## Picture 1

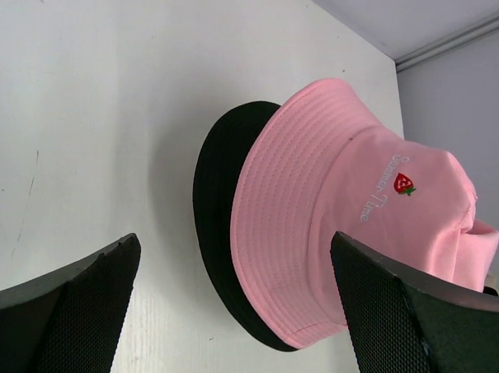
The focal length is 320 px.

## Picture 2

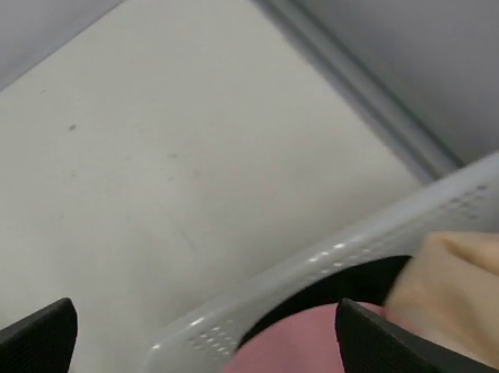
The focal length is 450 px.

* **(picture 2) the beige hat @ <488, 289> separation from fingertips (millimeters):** 209
